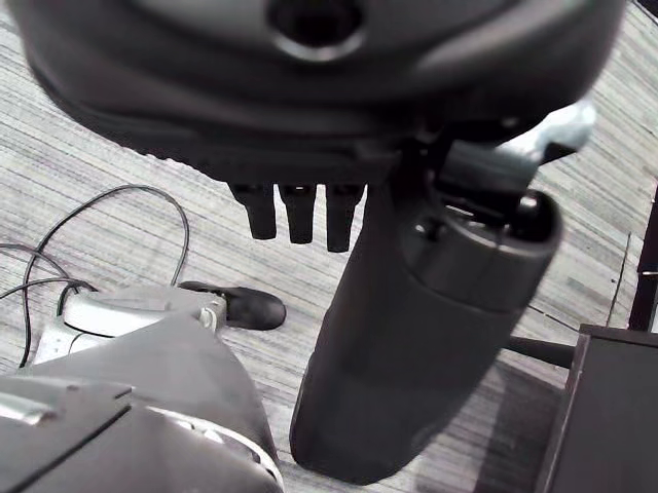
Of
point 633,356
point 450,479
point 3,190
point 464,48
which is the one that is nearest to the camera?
point 464,48

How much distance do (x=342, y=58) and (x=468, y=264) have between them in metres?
0.047

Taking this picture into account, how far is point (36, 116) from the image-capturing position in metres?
0.532

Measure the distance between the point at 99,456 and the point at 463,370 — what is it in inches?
4.26

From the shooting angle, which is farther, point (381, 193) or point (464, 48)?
point (381, 193)

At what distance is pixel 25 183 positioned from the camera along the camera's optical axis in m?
0.523

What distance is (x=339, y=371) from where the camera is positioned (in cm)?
11.8

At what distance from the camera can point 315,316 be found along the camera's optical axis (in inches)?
25.34

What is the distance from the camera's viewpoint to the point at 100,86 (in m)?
0.052

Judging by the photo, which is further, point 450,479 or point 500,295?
point 450,479

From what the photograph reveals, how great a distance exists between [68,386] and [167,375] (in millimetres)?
42

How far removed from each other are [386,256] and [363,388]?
2.36 inches

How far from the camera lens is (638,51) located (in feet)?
3.008

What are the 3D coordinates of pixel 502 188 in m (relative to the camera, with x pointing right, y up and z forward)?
(0.035, 0.014, 0.063)

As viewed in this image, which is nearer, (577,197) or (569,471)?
(569,471)

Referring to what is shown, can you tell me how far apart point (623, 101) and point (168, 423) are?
4.243 ft

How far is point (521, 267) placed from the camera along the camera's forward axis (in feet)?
0.213

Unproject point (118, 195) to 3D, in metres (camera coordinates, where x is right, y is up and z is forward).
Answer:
(-0.388, 0.111, 0.567)

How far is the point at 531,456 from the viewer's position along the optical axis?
76.5cm

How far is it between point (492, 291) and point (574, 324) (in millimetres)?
964

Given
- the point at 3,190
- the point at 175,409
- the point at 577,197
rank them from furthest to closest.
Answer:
1. the point at 577,197
2. the point at 3,190
3. the point at 175,409

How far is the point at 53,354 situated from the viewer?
0.878ft

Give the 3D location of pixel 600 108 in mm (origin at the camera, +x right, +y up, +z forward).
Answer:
(753, 414, 866)
